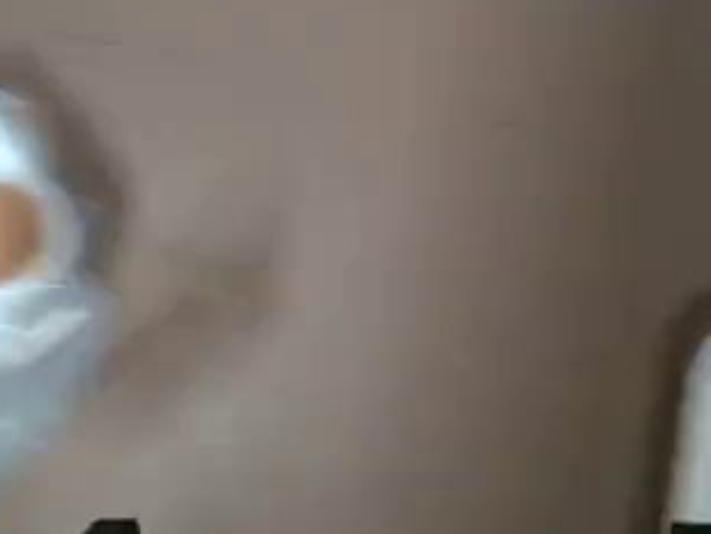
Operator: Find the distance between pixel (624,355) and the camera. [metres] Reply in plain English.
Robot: Relative to the camera, pixel (624,355) sits at a depth of 0.353 m.
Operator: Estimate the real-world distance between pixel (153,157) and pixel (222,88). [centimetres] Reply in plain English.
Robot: The 3D distance between pixel (153,157) and pixel (222,88) comes to 4.2 cm.
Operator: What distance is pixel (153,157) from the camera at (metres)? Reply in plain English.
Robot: The camera sees pixel (153,157) at a depth of 0.390 m.
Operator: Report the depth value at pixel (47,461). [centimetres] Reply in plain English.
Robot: The z-distance from the camera to pixel (47,461) is 41.5 cm.
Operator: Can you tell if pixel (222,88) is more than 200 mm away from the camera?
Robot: yes
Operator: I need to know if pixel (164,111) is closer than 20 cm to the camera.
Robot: no
